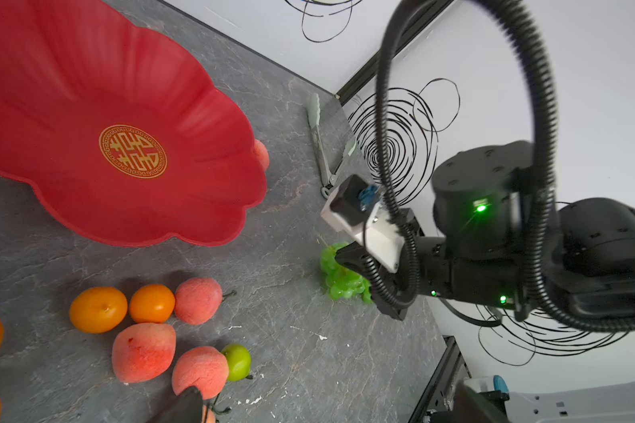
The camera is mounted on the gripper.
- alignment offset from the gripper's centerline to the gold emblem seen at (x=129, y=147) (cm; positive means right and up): (-20.7, 4.5)
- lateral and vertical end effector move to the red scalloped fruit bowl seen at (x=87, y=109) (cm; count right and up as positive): (-23.5, 7.9)
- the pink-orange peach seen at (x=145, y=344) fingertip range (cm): 17.0
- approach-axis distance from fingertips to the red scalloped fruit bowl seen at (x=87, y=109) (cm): 22.7
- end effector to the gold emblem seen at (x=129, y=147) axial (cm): 23.0
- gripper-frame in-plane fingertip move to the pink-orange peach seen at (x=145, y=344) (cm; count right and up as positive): (-13.4, -6.4)
